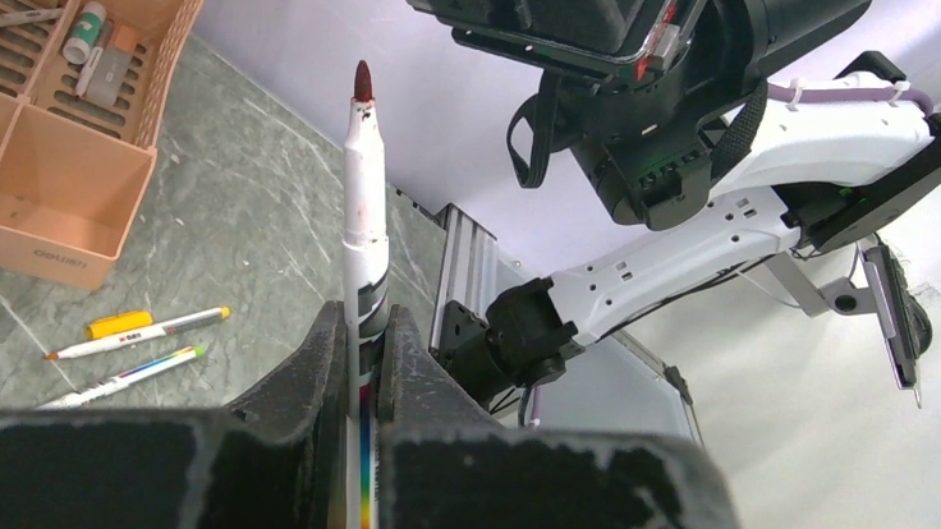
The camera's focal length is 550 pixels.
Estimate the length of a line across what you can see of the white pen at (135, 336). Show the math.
True span ~ 13.2 cm
Opposite edges: (46, 360), (229, 311)
Span in pixels = sqrt((229 - 46)**2 + (360 - 311)**2) = 189 px
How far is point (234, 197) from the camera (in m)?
0.539
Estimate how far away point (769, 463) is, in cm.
134.5
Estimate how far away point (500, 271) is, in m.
0.795
